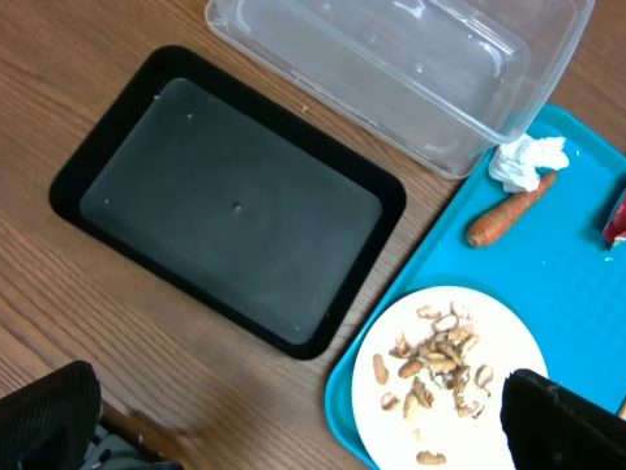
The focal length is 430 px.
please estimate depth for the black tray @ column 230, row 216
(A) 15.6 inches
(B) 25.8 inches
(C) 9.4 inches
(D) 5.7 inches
A
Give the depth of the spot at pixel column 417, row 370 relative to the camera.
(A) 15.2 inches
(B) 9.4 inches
A
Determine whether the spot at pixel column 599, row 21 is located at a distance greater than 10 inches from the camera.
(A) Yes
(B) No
A
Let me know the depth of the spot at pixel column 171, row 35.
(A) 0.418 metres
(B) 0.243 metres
A
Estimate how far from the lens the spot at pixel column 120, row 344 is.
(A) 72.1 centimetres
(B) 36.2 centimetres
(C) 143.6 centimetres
B
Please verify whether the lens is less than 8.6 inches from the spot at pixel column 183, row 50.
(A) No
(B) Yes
A
